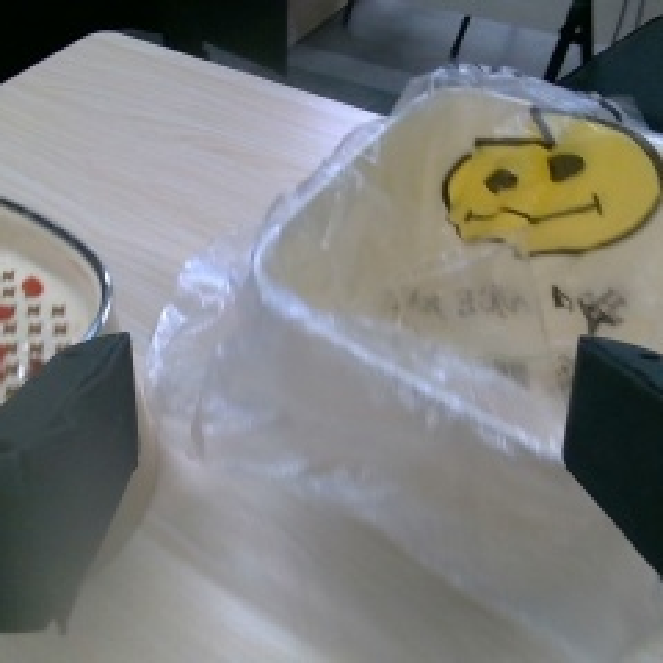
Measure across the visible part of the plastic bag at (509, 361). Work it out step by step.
Physical size ~ 21.5 cm
Endpoints: (409, 555), (634, 124)
Apparent size = sqrt((634 - 409)**2 + (555 - 124)**2) = 486 px
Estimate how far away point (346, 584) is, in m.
0.282
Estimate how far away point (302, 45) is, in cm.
205.6
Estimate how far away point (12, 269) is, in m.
0.279
